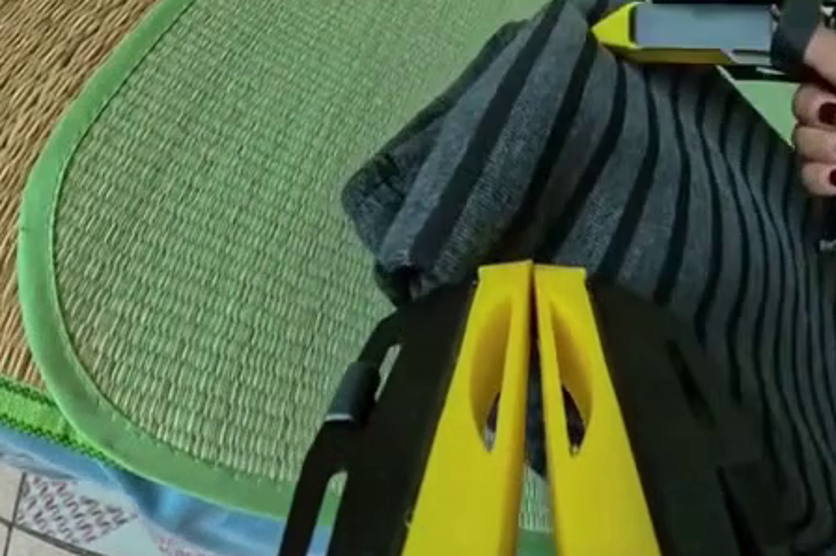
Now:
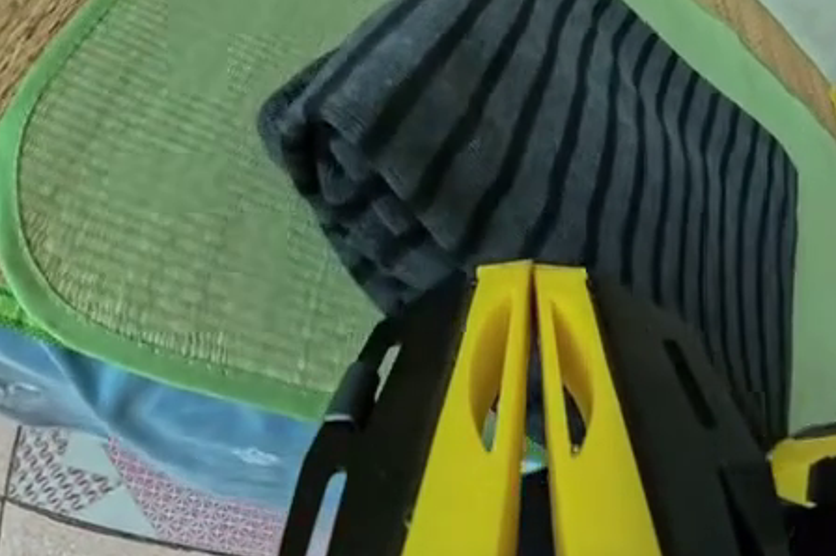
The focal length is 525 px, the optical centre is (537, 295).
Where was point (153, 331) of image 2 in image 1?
[233, 452]
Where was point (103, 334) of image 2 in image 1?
[172, 458]
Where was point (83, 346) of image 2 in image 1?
[146, 470]
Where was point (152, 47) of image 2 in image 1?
[214, 89]
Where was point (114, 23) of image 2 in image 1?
[169, 55]
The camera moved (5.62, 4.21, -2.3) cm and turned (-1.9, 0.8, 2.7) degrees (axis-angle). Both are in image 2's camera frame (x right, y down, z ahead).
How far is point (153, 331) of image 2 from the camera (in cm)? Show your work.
Match in image 1: (233, 452)
Lens distortion: too large to triangulate
Estimated depth ≈ 19.5 cm
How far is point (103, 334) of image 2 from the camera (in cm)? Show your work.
Match in image 1: (172, 458)
Lens distortion: too large to triangulate
Estimated depth ≈ 18.0 cm
